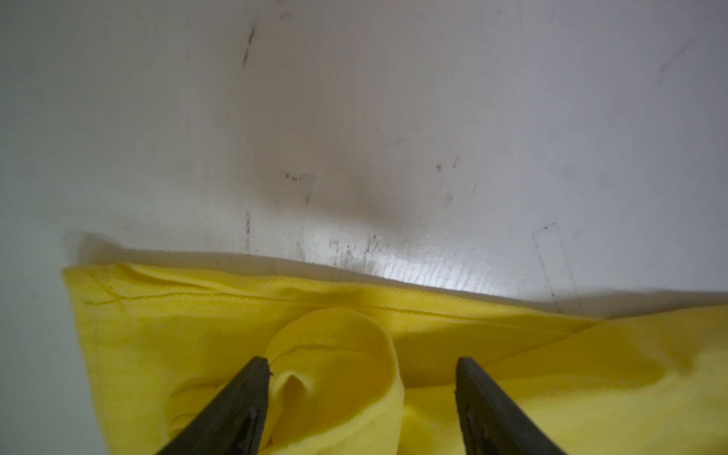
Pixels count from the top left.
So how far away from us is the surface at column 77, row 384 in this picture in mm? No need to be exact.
Roughly 135 millimetres.
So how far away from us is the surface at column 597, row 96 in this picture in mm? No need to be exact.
Roughly 100 millimetres.
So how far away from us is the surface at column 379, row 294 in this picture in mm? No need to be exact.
Roughly 123 millimetres.
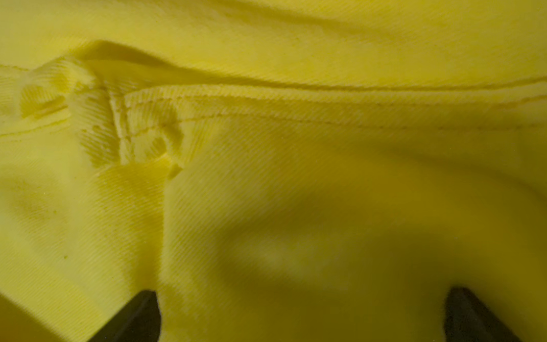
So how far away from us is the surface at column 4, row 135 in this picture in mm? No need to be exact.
Roughly 156 millimetres.
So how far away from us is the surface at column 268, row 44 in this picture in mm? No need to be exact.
Roughly 102 millimetres.
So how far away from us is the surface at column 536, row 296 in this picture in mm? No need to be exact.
Roughly 85 millimetres.
